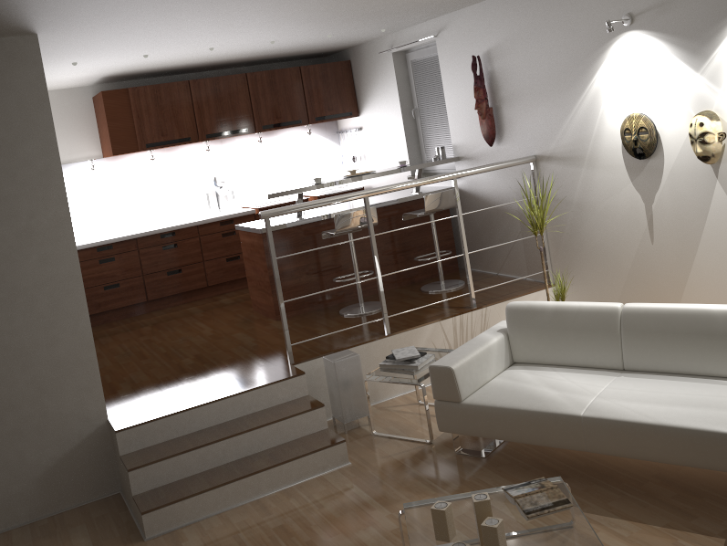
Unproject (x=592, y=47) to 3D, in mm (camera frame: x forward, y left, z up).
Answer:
(5422, -1601, 1569)

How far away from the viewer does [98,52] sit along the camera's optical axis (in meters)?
5.76

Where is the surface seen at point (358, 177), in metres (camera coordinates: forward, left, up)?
(6.81, 0.04, 0.82)

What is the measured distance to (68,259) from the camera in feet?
15.7

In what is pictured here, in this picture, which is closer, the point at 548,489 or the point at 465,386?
the point at 548,489

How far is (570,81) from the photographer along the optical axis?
5703mm

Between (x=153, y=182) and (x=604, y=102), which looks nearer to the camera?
(x=604, y=102)

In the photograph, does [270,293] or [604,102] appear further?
[270,293]

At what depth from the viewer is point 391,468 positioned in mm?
4769

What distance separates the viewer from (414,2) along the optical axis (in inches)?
227

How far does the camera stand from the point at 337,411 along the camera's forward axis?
5.43 m

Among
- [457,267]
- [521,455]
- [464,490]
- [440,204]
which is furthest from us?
[457,267]

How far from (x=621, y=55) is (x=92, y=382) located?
397 cm

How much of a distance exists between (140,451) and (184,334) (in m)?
2.11

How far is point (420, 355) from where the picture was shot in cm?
509

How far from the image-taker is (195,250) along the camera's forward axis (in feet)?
26.7

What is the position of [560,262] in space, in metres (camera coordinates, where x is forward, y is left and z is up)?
(6.34, -1.55, 0.09)

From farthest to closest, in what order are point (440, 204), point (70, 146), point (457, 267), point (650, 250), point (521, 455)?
point (70, 146), point (457, 267), point (440, 204), point (650, 250), point (521, 455)

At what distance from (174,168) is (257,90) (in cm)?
126

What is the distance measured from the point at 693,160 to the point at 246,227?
368 centimetres

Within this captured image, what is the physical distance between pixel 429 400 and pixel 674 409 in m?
2.08

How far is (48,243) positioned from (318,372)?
1971mm

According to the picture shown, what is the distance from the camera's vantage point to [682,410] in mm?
3907
